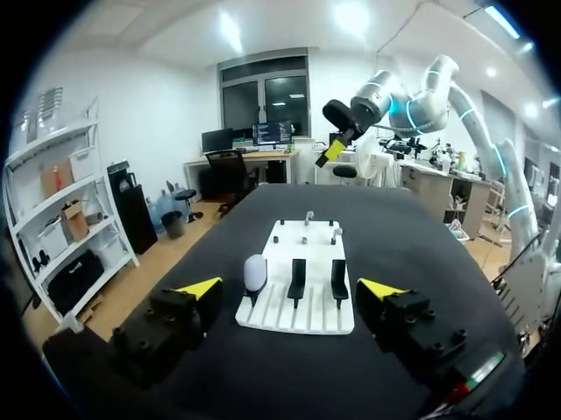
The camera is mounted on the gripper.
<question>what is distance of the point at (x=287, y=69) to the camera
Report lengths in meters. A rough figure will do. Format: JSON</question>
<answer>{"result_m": 2.4}</answer>
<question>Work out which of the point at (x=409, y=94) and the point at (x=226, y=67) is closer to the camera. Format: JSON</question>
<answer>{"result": "point at (x=409, y=94)"}</answer>
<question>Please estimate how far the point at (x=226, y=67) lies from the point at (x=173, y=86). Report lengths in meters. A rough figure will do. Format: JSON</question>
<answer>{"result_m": 1.1}</answer>
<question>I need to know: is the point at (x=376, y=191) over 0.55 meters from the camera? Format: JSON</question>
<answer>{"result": true}</answer>
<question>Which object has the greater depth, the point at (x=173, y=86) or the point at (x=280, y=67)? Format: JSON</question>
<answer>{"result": "point at (x=280, y=67)"}</answer>
